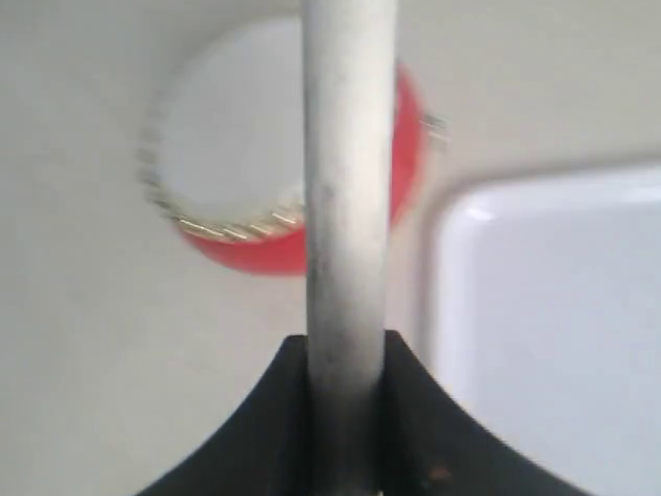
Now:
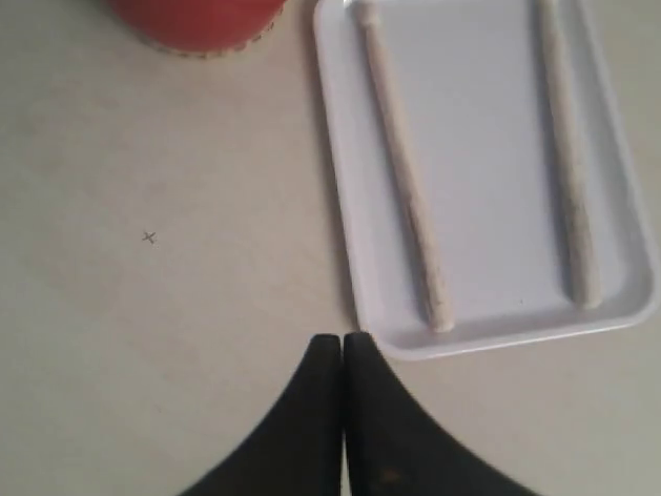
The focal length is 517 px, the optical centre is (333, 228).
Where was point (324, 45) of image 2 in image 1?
[447, 268]
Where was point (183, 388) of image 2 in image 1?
out of view
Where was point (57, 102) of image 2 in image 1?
[165, 319]
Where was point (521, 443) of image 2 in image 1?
out of view
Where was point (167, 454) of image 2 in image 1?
out of view
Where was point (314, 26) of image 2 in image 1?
[435, 244]
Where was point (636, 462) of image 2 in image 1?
out of view
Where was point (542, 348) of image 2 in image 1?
out of view
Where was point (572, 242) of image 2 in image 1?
out of view
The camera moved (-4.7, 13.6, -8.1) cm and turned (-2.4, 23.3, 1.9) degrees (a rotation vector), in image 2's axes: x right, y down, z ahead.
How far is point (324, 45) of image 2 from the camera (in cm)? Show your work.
In image 1: (447, 268)
Lens distortion: small
Corrected for the turn = (447, 268) rotated by (2.4, -23.3, -1.9) degrees = (235, 246)
Disparity in y = 246 - 45 = 201 px
Pixels from centre = 246 - 228 = 18 px
Depth = (focal length * move down - pixels from centre * move ahead) / disparity = (517 * 13.6 - 18 * (-8.1)) / 201 = (7031.2 - (-145.8)) / 201 = 7177 / 201 = 35.7 cm
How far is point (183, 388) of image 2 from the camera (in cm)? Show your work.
In image 1: out of view, so can't triangulate
Estimated depth ≈ 31.3 cm
